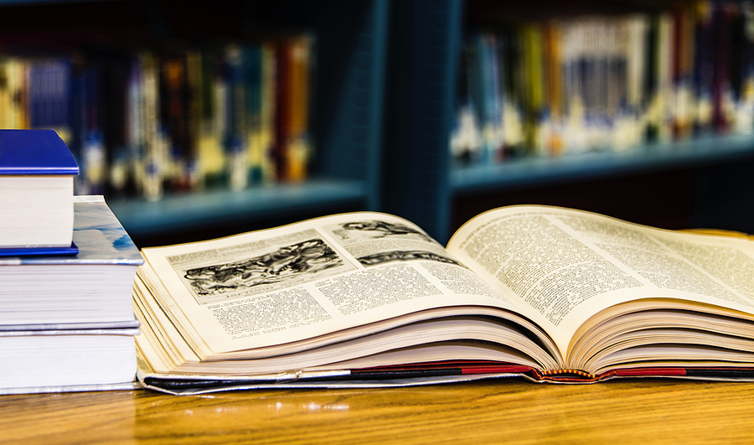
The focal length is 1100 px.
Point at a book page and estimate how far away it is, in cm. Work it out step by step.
Position in the image: (306, 281)
Edges: (152, 291), (492, 286)
Size in the image = sqrt((492 - 152)^2 + (291 - 286)^2) = 340 px
True size: about 20.0 cm
Depth = focal length * true size / size in the image = 1100 * 20.0 / 340 = 64.7 cm
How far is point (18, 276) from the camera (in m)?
0.564
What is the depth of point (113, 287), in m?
0.572
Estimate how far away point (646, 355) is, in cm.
63.6
